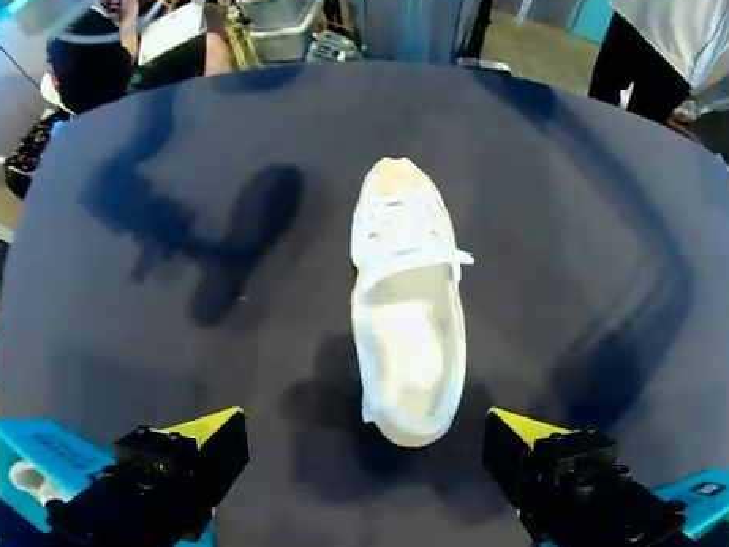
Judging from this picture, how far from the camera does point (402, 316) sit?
25.9 centimetres

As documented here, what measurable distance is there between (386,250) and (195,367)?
277 millimetres

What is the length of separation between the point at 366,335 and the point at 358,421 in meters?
0.13

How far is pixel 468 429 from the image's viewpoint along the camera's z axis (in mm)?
316

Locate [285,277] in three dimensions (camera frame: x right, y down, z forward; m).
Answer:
(-0.090, 0.004, 0.375)

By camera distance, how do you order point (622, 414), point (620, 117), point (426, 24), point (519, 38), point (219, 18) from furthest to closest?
point (519, 38) → point (219, 18) → point (426, 24) → point (620, 117) → point (622, 414)

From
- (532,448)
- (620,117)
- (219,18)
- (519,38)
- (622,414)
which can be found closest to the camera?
(532,448)

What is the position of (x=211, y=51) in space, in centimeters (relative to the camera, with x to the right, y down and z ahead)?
(-51.8, -75.8, 86.2)

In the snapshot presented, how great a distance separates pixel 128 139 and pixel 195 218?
277mm

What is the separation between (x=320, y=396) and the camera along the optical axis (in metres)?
0.34

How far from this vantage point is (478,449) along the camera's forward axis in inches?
12.13

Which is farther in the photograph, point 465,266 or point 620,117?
point 620,117

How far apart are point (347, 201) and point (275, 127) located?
16.9 cm

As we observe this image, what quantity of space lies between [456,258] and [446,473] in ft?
0.81

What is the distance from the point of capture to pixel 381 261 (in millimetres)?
214

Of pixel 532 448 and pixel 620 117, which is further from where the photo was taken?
pixel 620 117

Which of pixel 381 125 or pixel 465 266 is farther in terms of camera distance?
pixel 381 125

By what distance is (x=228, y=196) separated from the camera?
0.41 meters

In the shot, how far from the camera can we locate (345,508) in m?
0.30

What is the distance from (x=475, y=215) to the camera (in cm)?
38.2

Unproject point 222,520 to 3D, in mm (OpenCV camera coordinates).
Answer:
(-175, 298, 297)

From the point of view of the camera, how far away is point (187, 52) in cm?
84.0

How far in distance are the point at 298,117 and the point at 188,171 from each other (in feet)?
0.58
